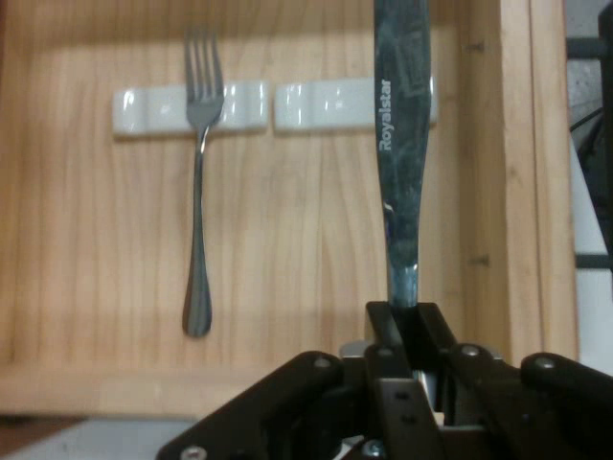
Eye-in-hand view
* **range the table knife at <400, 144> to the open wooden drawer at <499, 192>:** 6.7 in
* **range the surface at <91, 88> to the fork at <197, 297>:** 7.0 in
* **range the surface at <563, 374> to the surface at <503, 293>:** 7.9 in
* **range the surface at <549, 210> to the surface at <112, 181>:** 11.8 in
